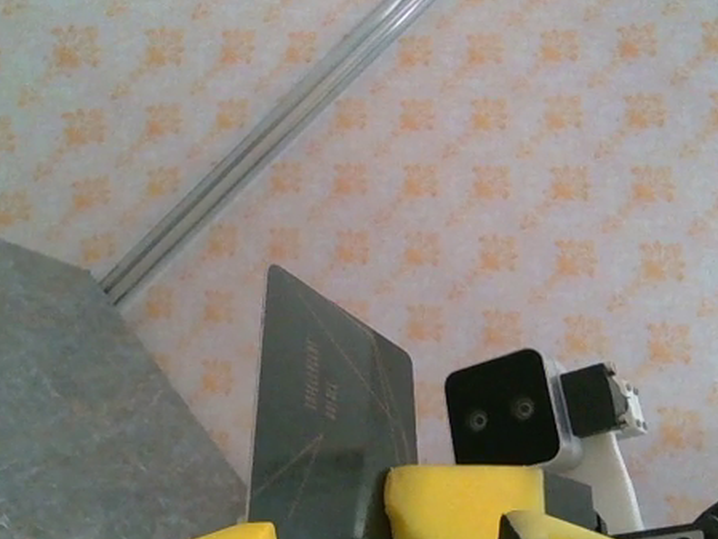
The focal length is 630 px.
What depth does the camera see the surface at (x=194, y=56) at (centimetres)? The depth is 74.1 centimetres.
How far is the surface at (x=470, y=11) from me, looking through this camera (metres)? Depth: 0.859 metres.
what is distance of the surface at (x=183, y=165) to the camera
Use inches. It's 33.1 inches away.
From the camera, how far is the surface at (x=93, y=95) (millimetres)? Close to 691 millimetres.
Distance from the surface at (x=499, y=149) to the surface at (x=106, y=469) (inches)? Around 22.5 inches, point to point.
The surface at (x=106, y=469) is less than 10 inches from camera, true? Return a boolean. false
